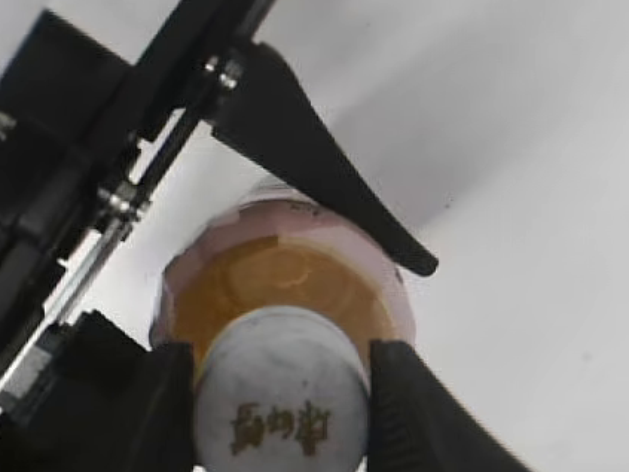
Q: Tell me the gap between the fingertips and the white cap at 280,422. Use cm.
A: 0.7 centimeters.
